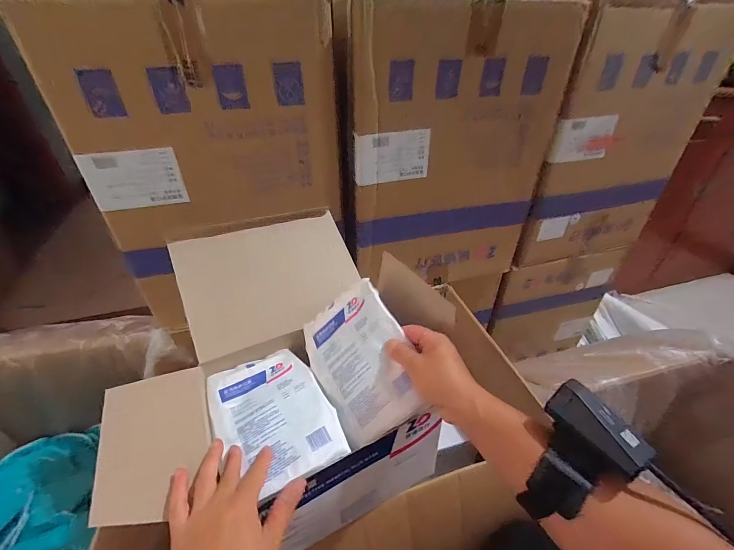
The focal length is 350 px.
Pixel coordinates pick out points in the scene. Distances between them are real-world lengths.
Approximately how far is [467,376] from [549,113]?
1.960ft

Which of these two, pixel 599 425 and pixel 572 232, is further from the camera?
pixel 572 232

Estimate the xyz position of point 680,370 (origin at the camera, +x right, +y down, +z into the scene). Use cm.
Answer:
(64.4, 19.6, 71.3)

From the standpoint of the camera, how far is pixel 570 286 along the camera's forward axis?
1.084m

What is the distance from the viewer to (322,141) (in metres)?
0.600

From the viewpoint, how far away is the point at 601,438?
0.259 m

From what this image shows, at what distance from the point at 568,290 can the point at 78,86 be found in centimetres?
124.4

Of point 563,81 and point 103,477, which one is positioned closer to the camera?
point 103,477

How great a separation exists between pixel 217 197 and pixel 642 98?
0.948 meters

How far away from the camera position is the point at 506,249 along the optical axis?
86.5 cm

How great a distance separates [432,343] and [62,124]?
1.924ft

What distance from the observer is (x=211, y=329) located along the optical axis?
18.94 inches

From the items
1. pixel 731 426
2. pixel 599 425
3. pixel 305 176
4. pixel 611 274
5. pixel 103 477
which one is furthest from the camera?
pixel 611 274

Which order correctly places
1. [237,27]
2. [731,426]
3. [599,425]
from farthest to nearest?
[731,426], [237,27], [599,425]

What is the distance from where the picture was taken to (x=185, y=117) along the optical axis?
521 millimetres

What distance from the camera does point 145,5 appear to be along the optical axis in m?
0.444

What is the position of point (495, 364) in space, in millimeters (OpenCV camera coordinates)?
(266, 185, 719)

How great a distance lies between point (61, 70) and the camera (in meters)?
0.451

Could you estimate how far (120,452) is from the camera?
14.10 inches

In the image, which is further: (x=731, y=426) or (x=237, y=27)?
(x=731, y=426)

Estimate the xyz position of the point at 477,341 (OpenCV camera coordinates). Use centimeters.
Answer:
(24.1, 14.6, 75.7)

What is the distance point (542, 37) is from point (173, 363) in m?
0.906

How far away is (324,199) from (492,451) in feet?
1.625
